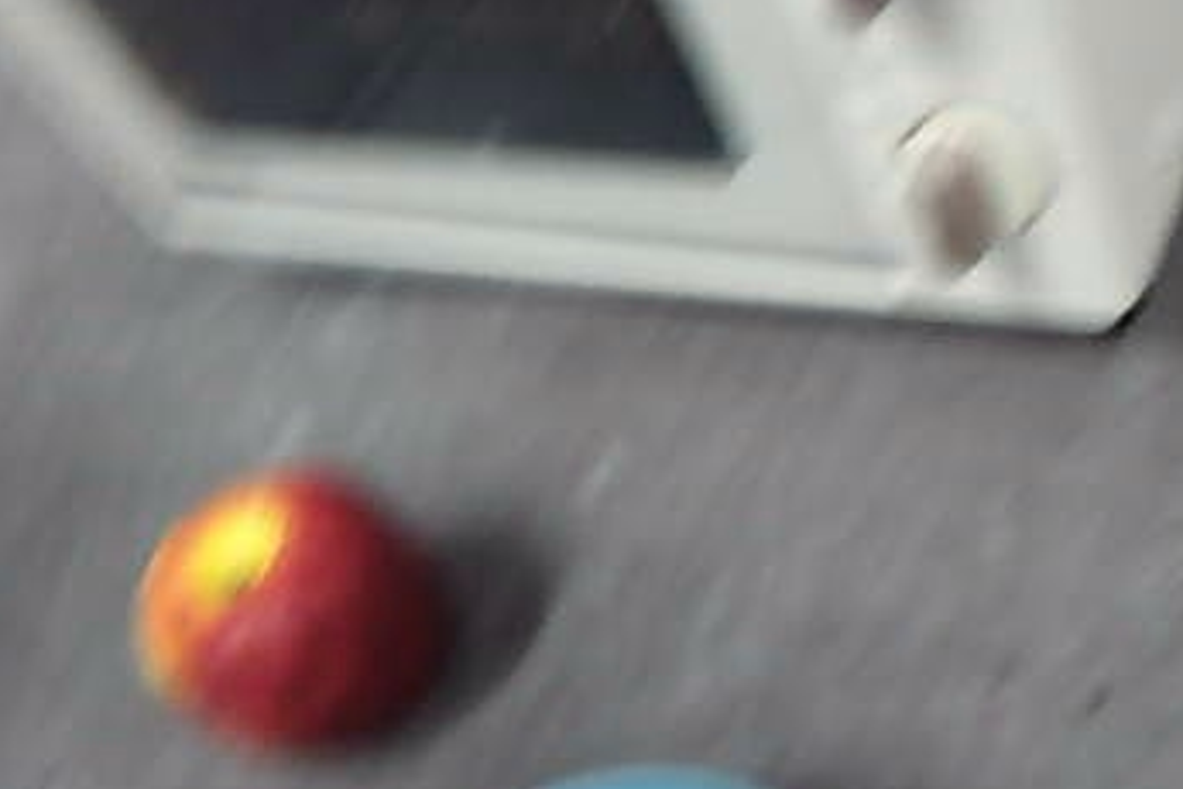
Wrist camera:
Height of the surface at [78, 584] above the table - 0.000 m.
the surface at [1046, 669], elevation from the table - 0.000 m.
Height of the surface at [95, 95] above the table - 0.079 m.
